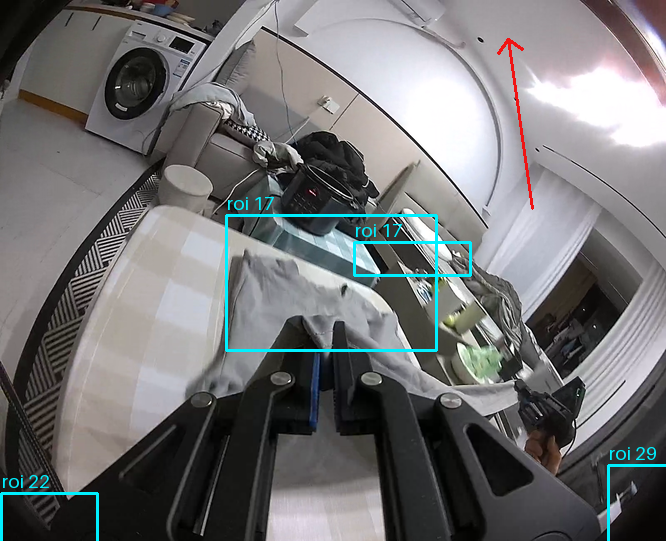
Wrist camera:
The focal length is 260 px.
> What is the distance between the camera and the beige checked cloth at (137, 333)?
About 26.2 cm from the camera.
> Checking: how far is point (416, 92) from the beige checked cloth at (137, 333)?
Roughly 319.7 cm.
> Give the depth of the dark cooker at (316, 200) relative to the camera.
It's about 102.5 cm away.
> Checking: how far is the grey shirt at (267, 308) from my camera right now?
Depth: 46.7 cm.
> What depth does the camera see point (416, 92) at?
About 234.6 cm.
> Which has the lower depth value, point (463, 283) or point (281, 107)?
The nearer one is point (281, 107).
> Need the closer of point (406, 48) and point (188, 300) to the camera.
Closer: point (188, 300)
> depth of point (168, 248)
Approximately 40.9 cm.
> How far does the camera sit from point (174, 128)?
I'd estimate 125.6 cm.
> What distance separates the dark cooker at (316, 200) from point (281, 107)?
Somewhere around 150.0 cm.
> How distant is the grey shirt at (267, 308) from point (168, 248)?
Just about 22.1 cm.
